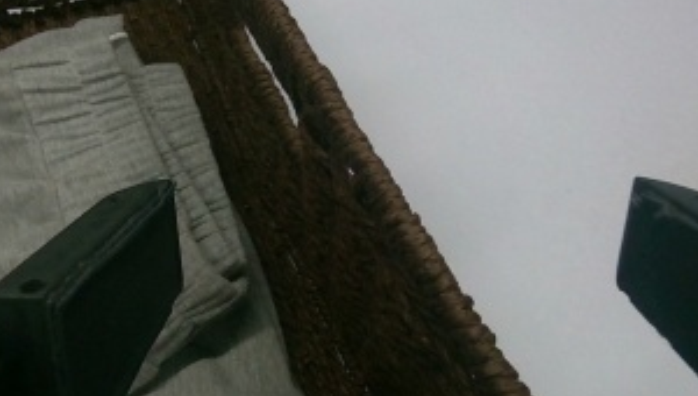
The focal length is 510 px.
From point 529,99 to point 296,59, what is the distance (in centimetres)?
20.6

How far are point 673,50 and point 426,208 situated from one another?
0.713ft

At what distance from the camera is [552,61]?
1.037 feet

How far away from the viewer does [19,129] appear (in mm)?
212

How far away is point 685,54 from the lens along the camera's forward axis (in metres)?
0.325

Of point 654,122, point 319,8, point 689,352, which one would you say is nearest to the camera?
point 689,352

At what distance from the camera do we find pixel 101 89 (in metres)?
0.220

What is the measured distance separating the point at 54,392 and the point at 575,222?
245 mm

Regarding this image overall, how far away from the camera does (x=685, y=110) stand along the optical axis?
0.298 meters

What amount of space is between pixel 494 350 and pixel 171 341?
126mm

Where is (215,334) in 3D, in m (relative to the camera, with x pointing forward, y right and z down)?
(0.195, -0.051, 0.051)

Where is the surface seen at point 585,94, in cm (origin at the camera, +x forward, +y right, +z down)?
(30.2, 14.4, -6.3)

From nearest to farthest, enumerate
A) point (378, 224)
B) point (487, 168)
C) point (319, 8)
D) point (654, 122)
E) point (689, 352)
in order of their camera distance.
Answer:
1. point (689, 352)
2. point (378, 224)
3. point (487, 168)
4. point (654, 122)
5. point (319, 8)

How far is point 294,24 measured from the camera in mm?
141

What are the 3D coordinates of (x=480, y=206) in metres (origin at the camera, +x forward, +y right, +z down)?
(0.257, 0.067, 0.004)

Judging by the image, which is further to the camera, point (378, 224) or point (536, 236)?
point (536, 236)

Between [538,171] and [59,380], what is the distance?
25.3 cm

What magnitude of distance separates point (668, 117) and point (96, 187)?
12.16 inches

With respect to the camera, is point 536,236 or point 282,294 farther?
point 536,236

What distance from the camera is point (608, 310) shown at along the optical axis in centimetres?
23.0

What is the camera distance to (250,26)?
167 mm

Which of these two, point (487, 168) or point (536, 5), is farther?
point (536, 5)

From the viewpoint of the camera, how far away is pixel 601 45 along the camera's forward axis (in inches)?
12.84
